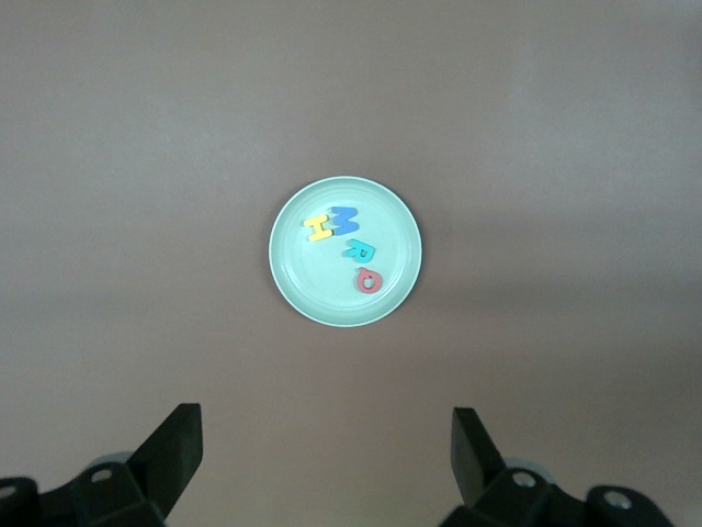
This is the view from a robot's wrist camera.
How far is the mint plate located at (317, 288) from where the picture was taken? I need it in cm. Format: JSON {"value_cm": 58.8}
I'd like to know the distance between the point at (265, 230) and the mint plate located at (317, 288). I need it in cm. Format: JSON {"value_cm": 10.6}
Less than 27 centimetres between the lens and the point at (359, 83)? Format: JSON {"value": false}
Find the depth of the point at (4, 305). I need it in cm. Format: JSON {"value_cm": 58.6}
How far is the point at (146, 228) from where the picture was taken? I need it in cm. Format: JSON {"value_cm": 57.2}
